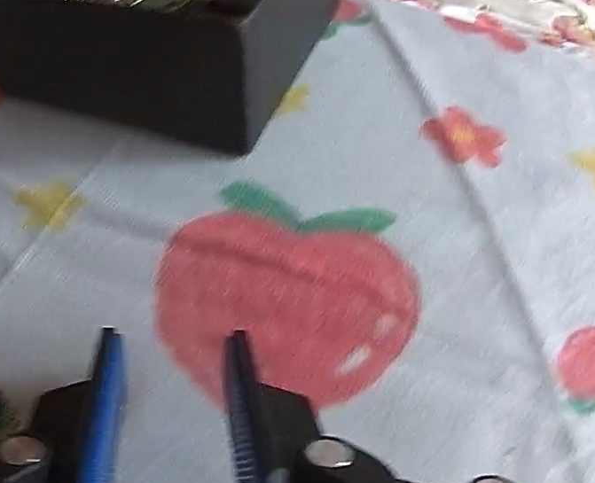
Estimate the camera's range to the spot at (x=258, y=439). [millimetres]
about 87 mm
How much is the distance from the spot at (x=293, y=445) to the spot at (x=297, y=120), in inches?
about 5.8 in
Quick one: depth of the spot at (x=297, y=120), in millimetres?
about 211 mm
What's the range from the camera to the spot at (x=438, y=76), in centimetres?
about 23.7 cm
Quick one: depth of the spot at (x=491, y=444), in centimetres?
about 13.6 cm
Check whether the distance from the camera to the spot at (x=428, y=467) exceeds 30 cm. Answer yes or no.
no
